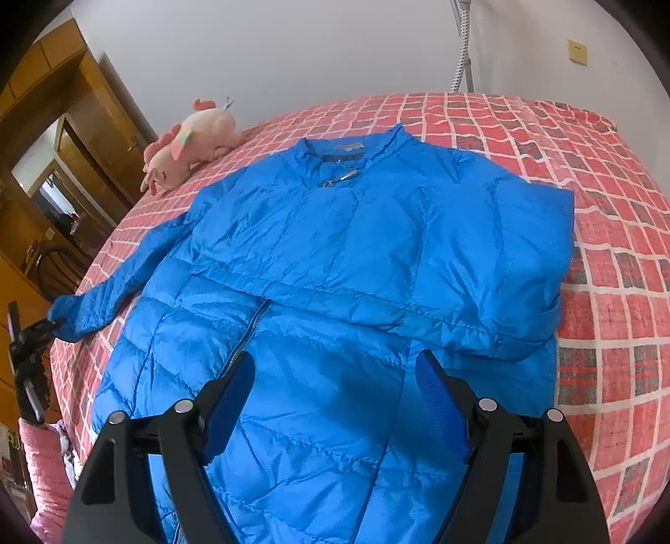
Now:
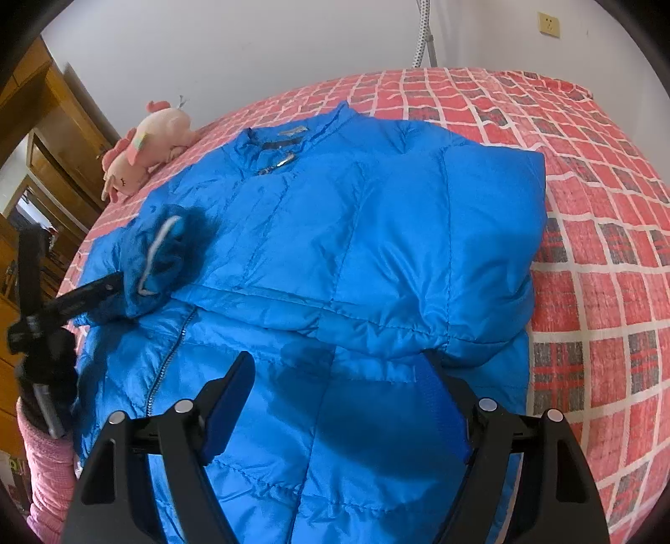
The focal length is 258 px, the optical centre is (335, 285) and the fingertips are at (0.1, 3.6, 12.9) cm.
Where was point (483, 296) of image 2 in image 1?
[528, 305]
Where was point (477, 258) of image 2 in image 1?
[524, 277]
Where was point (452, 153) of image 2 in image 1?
[502, 187]
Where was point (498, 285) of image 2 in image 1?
[538, 298]
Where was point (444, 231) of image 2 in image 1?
[499, 253]
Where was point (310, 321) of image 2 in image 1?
[396, 318]
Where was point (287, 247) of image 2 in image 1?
[364, 255]
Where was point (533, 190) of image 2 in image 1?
[565, 223]
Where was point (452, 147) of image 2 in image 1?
[500, 180]
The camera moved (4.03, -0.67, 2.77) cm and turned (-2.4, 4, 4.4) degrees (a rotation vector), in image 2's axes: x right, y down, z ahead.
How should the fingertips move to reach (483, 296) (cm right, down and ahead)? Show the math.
Match in image 1: (528, 305)
Lens distortion: too large to triangulate
Depth by eye ≈ 11.1 cm
Right of the camera ≈ 7.3 cm
Down from the camera ≈ 0.6 cm
From the fingertips = (right, down, depth) - fingertips = (7.3, 0.6, 11.1) - (0.1, 3.6, 12.9) = (7.2, -3.0, -1.8) cm
Would the fingertips close on that exact spot? no
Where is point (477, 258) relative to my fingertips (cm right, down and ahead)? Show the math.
Match in image 1: (524, 277)
Lens distortion: too large to triangulate
Depth by eye ≈ 11.6 cm
Right of the camera ≈ 7.2 cm
Down from the camera ≈ -1.3 cm
From the fingertips = (right, down, depth) - fingertips = (7.2, -1.3, 11.6) - (0.1, 3.6, 12.9) = (7.1, -4.9, -1.3) cm
Would the fingertips close on that exact spot? no
